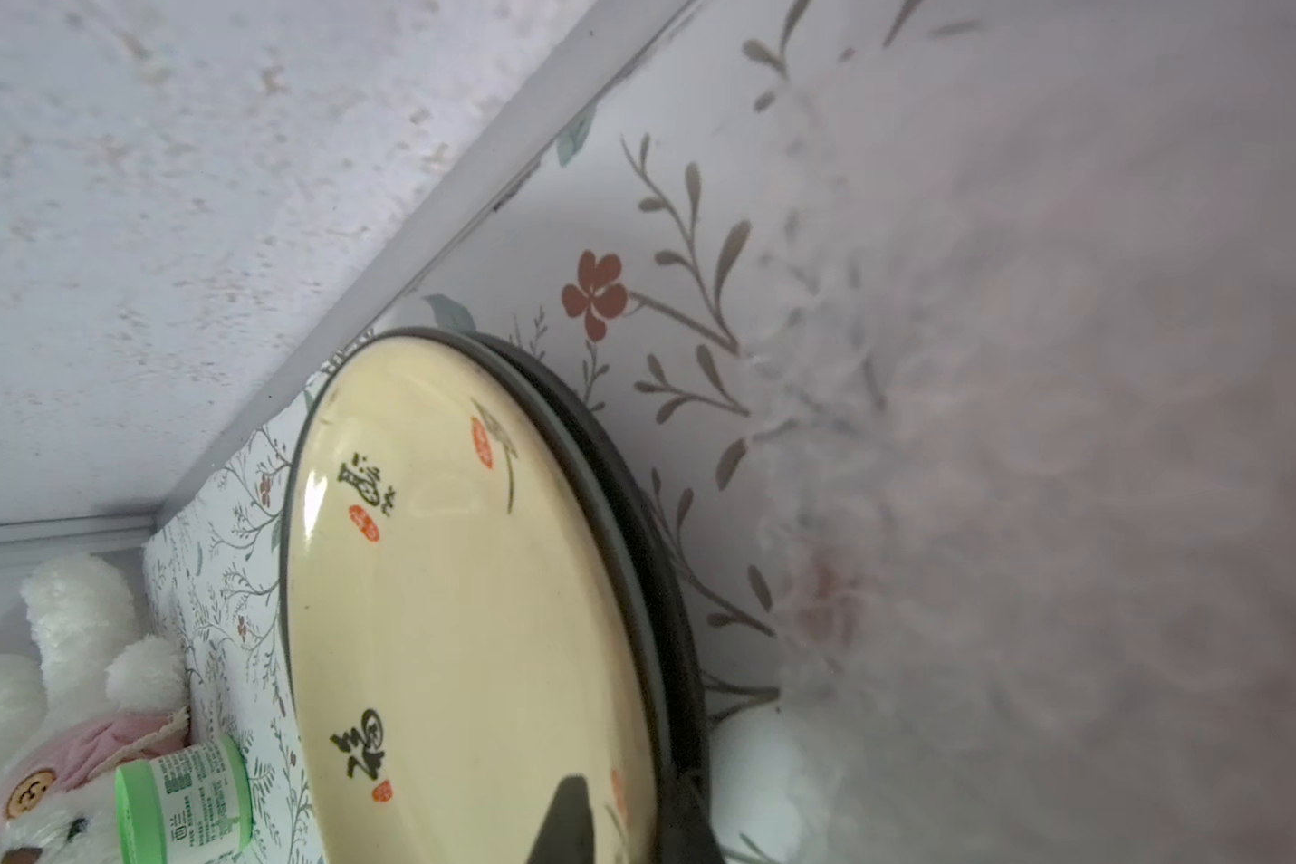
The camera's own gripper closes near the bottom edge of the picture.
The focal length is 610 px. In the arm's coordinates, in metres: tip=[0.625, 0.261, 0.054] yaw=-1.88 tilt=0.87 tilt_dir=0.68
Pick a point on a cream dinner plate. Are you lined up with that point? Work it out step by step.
Cream dinner plate: at (455, 627)
Where the gripper would land if lowered straight down: (732, 758)
Error right in the picture ≈ -0.071 m
Error up in the picture ≈ 0.012 m
Picture right, in the arm's axes = (cos(yaw), sin(yaw)) = (cos(-1.88), sin(-1.88)) = (-0.304, -0.953)
Picture up, in the arm's axes = (-sin(yaw), cos(yaw)) = (0.953, -0.304)
Move = error right × picture right + error up × picture up = -0.071 × (-0.304, -0.953) + 0.012 × (0.953, -0.304) = (0.033, 0.064) m
Target = tip + move = (0.625, 0.261) + (0.033, 0.064) = (0.658, 0.325) m
Distance to move = √(0.033² + 0.064²) = 0.072 m
Lined up (within 0.02 m)? 0.072 ≥ 0.02, so no
